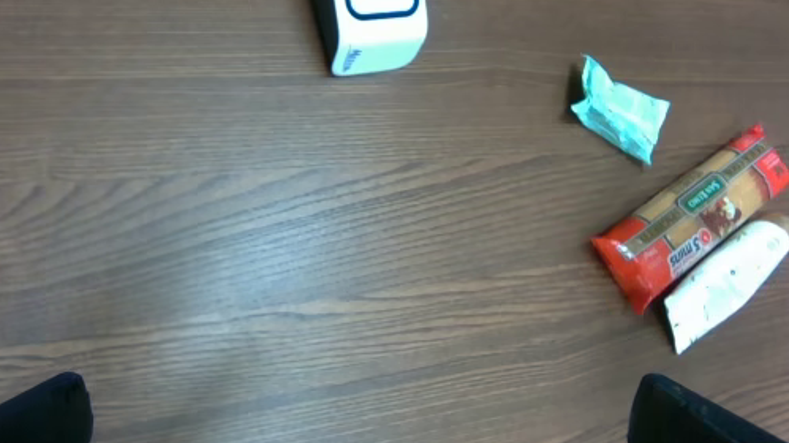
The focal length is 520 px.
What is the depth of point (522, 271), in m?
0.520
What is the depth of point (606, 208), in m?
0.569
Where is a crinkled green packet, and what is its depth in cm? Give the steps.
Position in the image: (619, 111)
Edge pixels: (602, 137), (630, 89)
Span in the image = √((630 − 602)² + (137 − 89)²) = 56 px
Physical span ≈ 6.2 cm
Distance = focal length × physical span ÷ span in the image = 520 × 6.2 ÷ 56 = 57.6 cm
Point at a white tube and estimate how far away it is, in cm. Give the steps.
Position in the image: (723, 282)
Edge pixels: (709, 258), (747, 300)
Span in the image = √((747 − 709)² + (300 − 258)²) = 57 px
Physical span ≈ 6.2 cm
Distance = focal length × physical span ÷ span in the image = 520 × 6.2 ÷ 57 = 56.6 cm
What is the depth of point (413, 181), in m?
0.503
